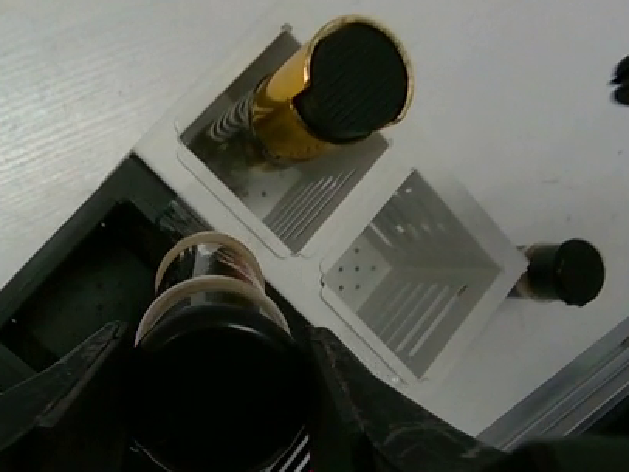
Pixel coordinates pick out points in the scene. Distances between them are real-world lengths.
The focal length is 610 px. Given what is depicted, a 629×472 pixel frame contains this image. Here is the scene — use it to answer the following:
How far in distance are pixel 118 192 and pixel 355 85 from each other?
104 mm

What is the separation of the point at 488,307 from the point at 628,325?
30.0 cm

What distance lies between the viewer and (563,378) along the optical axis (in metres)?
0.525

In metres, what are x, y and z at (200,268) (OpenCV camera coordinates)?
(-0.034, 0.010, 0.177)

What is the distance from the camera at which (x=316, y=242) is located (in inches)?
11.14

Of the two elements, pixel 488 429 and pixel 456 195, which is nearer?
pixel 456 195

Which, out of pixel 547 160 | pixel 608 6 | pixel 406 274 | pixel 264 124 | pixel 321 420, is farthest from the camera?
pixel 608 6

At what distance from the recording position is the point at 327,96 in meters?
0.213

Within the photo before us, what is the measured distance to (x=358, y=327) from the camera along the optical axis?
291 millimetres

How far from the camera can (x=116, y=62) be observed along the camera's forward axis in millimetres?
373

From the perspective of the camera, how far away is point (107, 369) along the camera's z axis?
113 mm

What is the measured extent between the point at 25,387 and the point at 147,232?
0.549ft

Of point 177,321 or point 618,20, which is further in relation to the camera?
point 618,20

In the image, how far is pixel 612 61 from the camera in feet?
1.845

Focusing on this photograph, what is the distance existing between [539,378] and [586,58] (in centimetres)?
27.2

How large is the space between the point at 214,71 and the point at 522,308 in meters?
0.345

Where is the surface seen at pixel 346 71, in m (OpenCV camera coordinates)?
(0.010, -0.057, 0.217)

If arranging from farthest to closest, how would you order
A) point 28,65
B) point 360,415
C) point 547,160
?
point 547,160 → point 28,65 → point 360,415

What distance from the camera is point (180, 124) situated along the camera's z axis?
0.846ft

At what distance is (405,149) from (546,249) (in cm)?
14.6

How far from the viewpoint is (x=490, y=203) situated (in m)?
0.497

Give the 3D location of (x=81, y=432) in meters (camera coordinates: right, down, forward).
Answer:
(-0.038, 0.032, 0.094)
